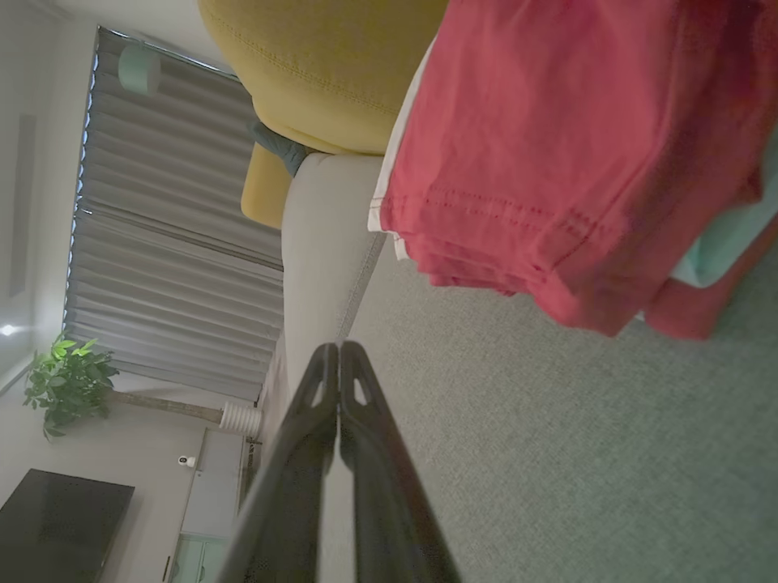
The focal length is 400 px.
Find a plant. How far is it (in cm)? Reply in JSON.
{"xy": [70, 387], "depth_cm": 316.8}
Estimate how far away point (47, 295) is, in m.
3.73
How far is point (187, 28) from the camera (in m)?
2.05
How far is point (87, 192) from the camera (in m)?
3.48
